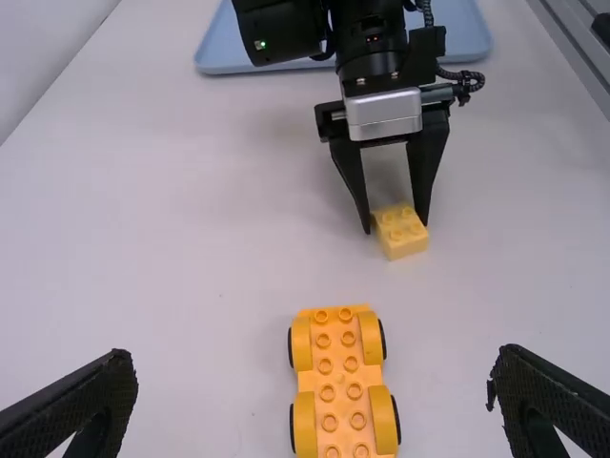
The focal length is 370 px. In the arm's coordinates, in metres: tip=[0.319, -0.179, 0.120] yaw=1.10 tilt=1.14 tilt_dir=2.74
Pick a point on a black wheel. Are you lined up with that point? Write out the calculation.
Black wheel: at (398, 433)
Going straight down, the gripper lands at: (352, 451)
Gap right in the picture ~ 0.026 m
Gap up in the picture ~ 0.010 m
Picture right, in the arm's axes = (cos(yaw), sin(yaw)) = (cos(1.10), sin(1.10)) = (0.454, 0.891)
Picture up, in the arm's axes = (-sin(yaw), cos(yaw)) = (-0.891, 0.454)
Move = gap right * picture right + gap up * picture up = 0.026 * (0.454, 0.891) + 0.010 * (-0.891, 0.454) = (0.003, 0.028) m
New position = tip + move = (0.319, -0.179) + (0.003, 0.028) = (0.322, -0.151) m
Distance to move = sqrt(0.003**2 + 0.028**2) = 0.028 m
Lined up (within 0.02 m)? 0.028 >= 0.02, so no
